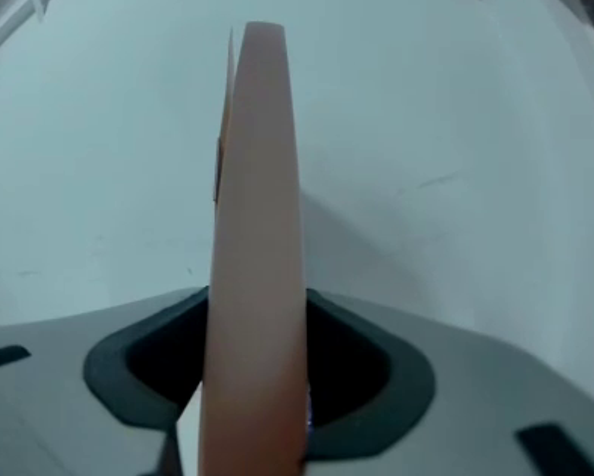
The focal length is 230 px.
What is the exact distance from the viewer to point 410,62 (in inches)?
13.70

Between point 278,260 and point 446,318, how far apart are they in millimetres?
461

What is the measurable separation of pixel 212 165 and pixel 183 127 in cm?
9.9

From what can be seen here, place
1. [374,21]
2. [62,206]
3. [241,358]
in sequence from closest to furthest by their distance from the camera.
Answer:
[241,358] → [374,21] → [62,206]

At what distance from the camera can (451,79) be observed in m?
0.35

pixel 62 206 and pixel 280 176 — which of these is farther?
pixel 62 206

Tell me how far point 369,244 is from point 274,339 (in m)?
0.33

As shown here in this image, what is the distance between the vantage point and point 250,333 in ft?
0.29

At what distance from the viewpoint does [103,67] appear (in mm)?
325

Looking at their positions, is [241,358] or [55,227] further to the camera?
[55,227]

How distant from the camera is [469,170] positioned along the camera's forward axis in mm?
380

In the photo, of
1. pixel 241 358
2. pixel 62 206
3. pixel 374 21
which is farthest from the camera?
pixel 62 206

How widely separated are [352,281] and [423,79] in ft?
1.32

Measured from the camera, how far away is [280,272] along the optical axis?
3.80 inches

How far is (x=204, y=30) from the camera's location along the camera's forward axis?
325 mm

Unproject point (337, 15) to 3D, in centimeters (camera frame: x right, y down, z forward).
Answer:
(10.5, -43.8, 32.9)

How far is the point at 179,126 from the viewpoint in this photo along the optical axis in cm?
35.5

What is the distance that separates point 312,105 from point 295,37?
0.16 metres

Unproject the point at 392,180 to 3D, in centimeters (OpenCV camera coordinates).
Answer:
(16.6, -9.3, 37.9)

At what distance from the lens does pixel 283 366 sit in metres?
0.09

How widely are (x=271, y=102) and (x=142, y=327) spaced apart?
0.12 meters

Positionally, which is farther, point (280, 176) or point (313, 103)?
point (313, 103)

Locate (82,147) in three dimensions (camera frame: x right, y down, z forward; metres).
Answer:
(-0.490, -0.185, 0.353)
